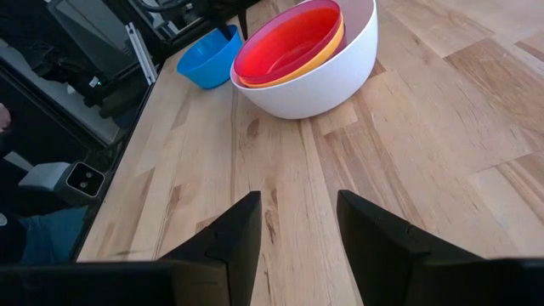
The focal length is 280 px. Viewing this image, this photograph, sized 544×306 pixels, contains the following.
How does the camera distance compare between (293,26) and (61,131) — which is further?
(61,131)

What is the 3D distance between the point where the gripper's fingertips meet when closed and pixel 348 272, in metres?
0.095

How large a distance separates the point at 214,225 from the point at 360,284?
4.8 centimetres

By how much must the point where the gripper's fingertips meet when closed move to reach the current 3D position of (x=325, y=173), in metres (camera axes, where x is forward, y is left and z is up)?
(0.123, -0.033, 0.002)

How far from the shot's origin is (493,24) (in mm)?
243

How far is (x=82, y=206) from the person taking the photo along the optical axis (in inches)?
14.92

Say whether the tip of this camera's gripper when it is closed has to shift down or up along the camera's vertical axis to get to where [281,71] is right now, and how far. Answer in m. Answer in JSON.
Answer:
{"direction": "up", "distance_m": 0.091}

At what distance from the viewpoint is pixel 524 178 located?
16.1cm

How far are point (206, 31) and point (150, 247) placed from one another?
1.839 feet

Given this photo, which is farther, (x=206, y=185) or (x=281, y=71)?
(x=206, y=185)

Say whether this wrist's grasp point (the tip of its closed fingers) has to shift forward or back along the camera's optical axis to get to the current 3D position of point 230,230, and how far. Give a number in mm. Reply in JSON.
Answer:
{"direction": "back", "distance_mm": 38}

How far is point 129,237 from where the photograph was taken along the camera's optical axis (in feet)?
1.014

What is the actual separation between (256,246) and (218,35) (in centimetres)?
46.0

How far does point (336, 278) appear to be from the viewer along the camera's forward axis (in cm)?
17.7

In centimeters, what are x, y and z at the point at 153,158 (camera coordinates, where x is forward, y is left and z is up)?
(39.7, 17.4, -0.6)

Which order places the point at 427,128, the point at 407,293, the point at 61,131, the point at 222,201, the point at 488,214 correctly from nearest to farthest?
the point at 407,293, the point at 488,214, the point at 427,128, the point at 222,201, the point at 61,131

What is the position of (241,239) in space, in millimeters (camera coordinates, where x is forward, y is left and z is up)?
(69, 8, -21)

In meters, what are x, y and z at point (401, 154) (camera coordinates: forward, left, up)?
(0.209, -0.097, 0.000)

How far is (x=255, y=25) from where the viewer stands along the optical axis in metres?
0.533

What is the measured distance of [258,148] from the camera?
0.969 feet

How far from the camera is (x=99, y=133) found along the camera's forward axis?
2.365 metres

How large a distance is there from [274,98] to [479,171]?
0.556 feet

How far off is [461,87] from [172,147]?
34.1 cm

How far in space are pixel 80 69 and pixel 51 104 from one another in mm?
1782

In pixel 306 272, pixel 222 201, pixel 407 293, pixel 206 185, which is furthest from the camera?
pixel 206 185

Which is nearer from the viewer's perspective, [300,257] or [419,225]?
[419,225]

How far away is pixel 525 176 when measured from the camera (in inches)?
6.33
